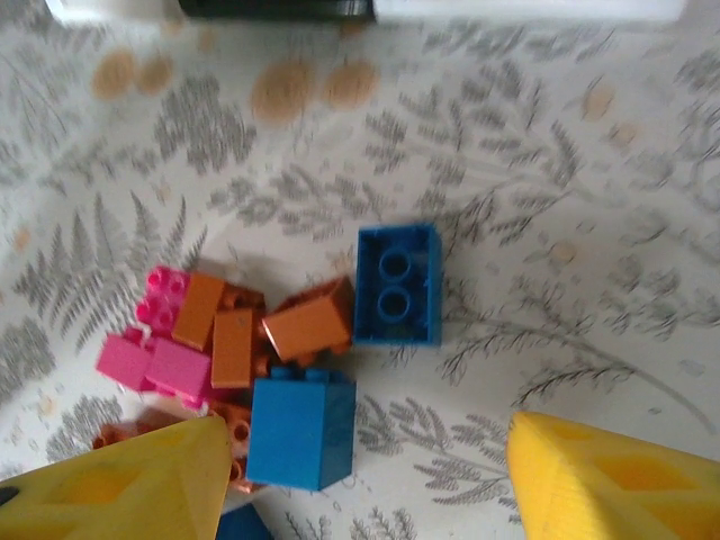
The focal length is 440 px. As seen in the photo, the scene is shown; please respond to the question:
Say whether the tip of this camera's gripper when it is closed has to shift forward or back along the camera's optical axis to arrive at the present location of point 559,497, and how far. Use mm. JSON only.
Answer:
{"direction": "back", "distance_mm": 22}

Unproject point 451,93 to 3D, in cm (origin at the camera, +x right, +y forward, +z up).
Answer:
(4.2, 21.0, 8.4)

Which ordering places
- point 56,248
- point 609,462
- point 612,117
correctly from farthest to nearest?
1. point 56,248
2. point 612,117
3. point 609,462

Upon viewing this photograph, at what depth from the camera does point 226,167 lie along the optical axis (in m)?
0.249

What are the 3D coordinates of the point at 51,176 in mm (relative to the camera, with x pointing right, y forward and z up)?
(-220, 305, 66)

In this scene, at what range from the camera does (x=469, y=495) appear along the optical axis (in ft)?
0.549

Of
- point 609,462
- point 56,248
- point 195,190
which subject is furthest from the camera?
point 56,248

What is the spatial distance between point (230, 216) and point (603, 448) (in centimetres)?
21.1

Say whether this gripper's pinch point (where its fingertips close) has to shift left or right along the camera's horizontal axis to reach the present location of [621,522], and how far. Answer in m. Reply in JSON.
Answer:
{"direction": "right", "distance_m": 0.031}

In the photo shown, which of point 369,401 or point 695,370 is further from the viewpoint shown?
point 369,401

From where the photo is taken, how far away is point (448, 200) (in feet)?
0.650

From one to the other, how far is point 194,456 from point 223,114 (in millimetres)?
229

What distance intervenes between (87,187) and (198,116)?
0.094 meters

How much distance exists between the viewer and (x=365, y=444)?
0.610 ft

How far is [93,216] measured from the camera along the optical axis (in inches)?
11.01

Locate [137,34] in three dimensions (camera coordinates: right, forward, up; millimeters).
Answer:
(-160, 307, 167)

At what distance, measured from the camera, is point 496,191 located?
19.1 cm

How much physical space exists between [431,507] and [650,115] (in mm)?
180

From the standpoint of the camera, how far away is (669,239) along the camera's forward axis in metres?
0.163

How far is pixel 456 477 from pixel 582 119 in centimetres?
15.6

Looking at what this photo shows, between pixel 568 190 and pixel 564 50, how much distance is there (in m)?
0.068

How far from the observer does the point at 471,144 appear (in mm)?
200

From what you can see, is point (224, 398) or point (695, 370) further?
point (224, 398)

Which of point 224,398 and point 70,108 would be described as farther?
point 70,108

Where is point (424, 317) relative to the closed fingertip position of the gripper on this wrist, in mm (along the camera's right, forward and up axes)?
(23, 77, 17)

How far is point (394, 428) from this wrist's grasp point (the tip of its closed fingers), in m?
0.096

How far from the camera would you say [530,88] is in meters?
0.197
